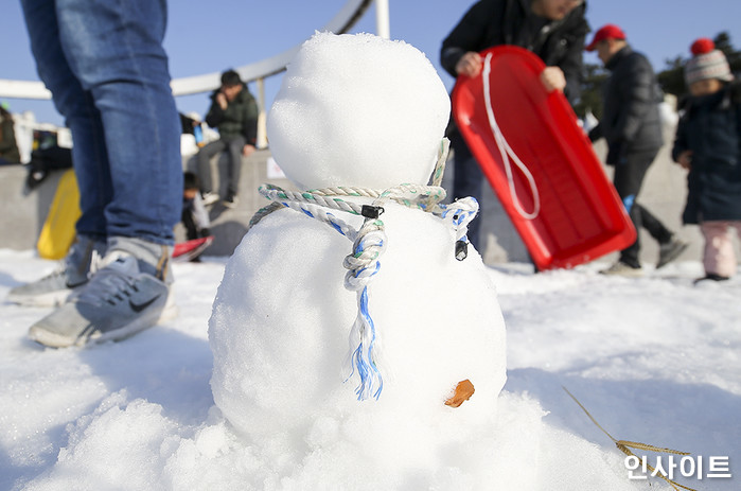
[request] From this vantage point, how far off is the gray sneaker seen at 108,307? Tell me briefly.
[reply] It's 89.9 cm away.
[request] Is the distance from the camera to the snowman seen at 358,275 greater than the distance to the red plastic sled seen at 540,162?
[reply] no
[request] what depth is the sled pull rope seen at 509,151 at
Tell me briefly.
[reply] Approximately 175.0 cm.
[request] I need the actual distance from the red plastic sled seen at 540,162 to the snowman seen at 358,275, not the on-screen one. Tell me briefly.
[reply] About 145.4 cm.
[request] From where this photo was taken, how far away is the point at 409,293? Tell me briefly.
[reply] Its depth is about 53.5 cm.
